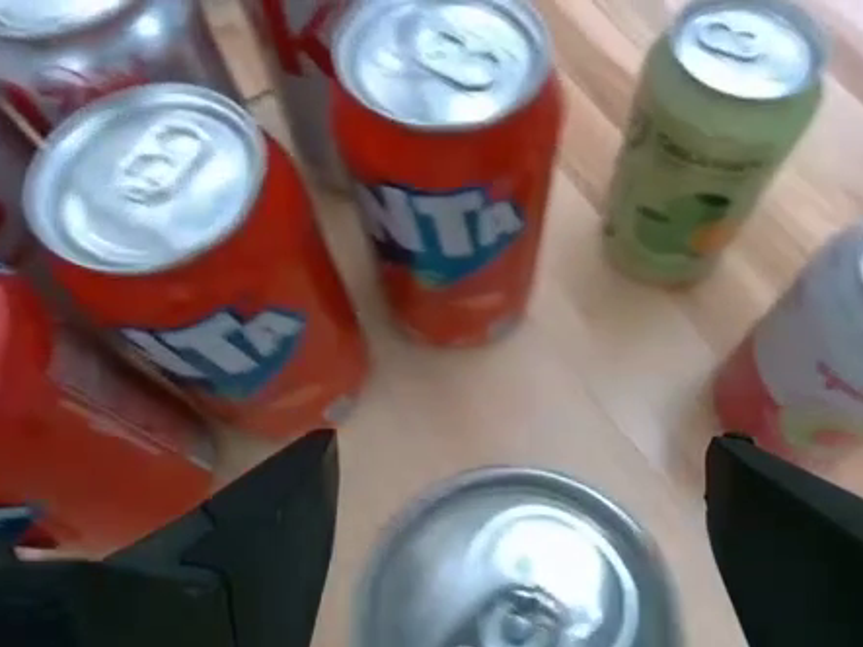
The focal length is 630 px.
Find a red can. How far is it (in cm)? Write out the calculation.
Location: (164, 193)
Endpoints: (90, 319), (313, 215)
Apparent size = √((313 − 90)² + (319 − 215)²) = 246 px
Real size ≈ 6.1 cm
Depth = focal length × real size / apparent size = 630 × 6.1 / 246 = 15.6 cm
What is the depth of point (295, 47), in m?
0.208
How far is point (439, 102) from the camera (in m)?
0.161
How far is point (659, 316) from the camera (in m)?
0.315
